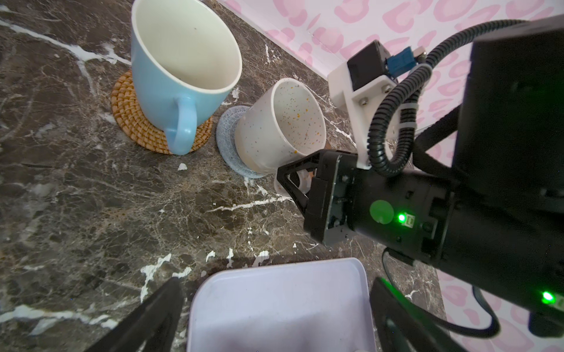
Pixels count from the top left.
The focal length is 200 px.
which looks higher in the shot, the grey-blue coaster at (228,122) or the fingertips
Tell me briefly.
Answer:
In the shot, the grey-blue coaster at (228,122) appears higher than the fingertips.
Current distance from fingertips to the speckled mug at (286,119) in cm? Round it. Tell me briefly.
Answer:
roughly 23 cm
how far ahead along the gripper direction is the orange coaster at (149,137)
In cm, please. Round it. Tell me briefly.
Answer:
Looks like 15 cm.
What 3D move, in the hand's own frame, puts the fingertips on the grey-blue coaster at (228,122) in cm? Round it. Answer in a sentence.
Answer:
Travel 6 cm left, 2 cm up and 22 cm forward.
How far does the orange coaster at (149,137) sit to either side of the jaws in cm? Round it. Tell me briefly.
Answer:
Should be 13 cm left.
